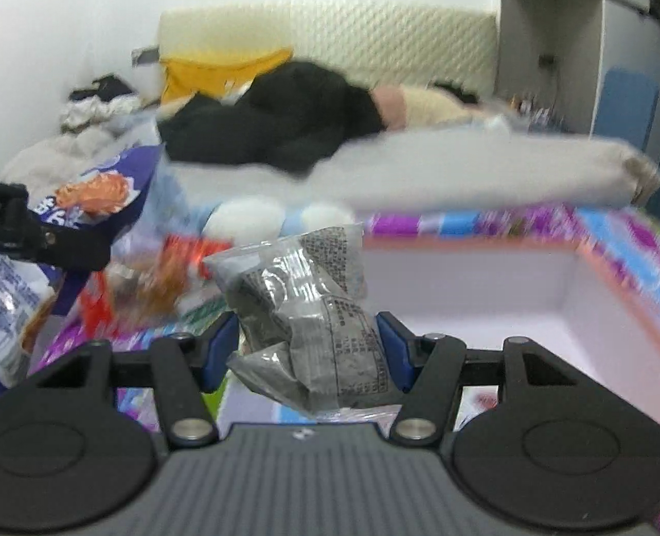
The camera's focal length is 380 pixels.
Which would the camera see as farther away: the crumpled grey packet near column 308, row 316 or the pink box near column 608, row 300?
The pink box.

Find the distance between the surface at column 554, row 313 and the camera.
49.4 centimeters.

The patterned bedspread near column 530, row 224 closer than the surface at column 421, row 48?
Yes.

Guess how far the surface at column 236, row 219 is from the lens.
52.9 centimeters.

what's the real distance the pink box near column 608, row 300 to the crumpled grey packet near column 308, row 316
42.7 centimeters.

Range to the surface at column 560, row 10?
149.9 centimeters.

